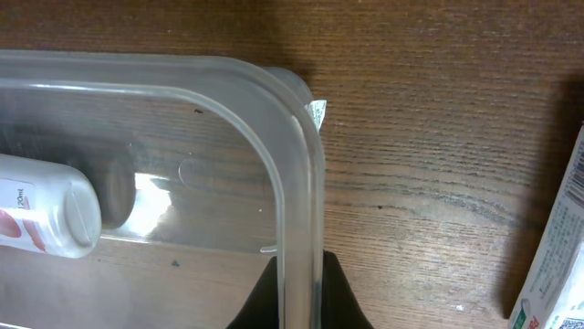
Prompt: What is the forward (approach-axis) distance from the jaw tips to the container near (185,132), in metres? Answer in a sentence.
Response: The along-axis distance from the fingertips to the container near (185,132) works out to 0.084 m.

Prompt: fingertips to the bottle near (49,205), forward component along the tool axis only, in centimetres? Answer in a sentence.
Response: The gripper's remaining advance to be level with the bottle near (49,205) is 6.4 cm.

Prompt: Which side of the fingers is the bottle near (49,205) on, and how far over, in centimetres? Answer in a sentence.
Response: The horizontal offset in the image from the tool tip to the bottle near (49,205) is 13.1 cm left.

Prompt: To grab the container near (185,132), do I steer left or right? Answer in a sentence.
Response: To center on the container near (185,132), the arm must translate left.

